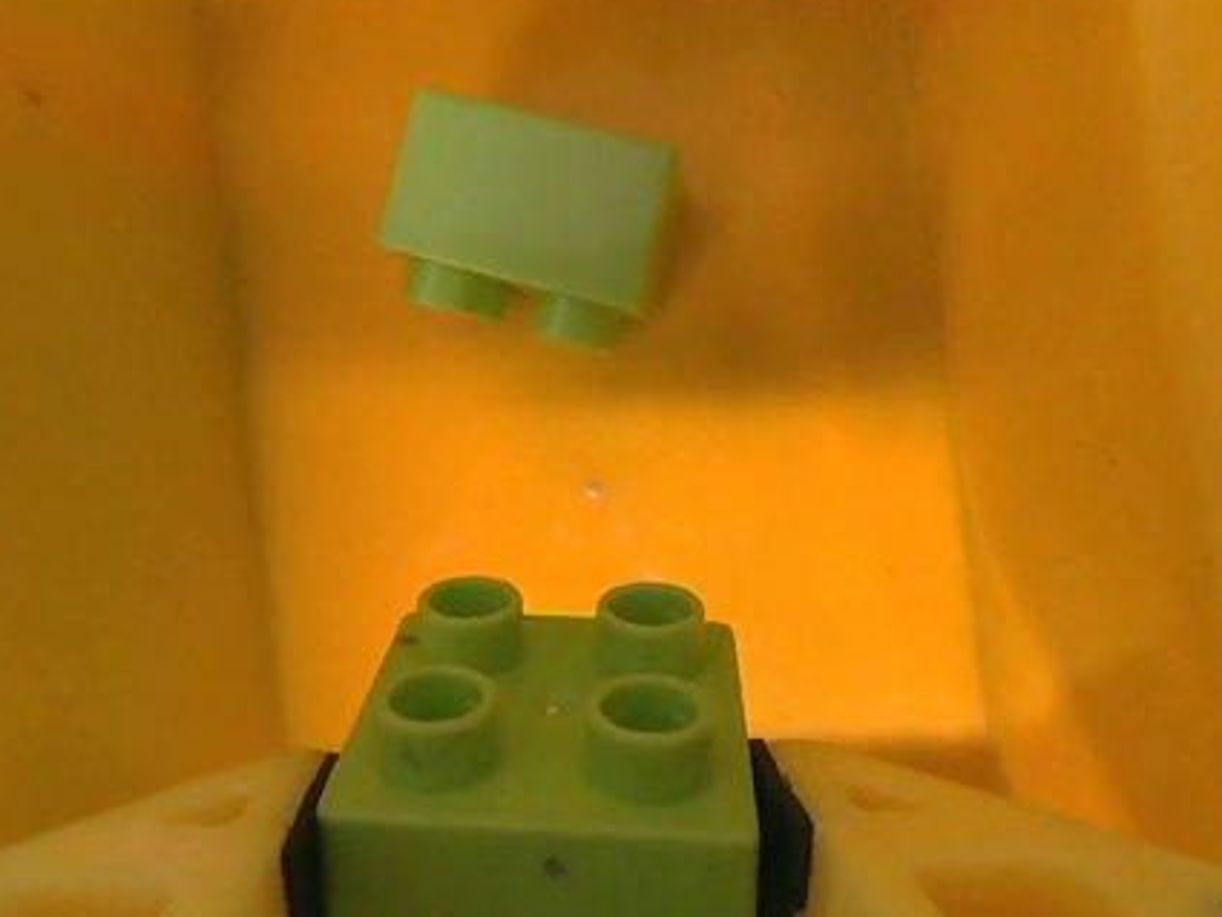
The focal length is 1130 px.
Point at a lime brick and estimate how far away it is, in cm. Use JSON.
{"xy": [539, 829], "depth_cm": 7.8}
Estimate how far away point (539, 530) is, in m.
0.159
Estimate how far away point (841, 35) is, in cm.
15.1
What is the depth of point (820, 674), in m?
0.153
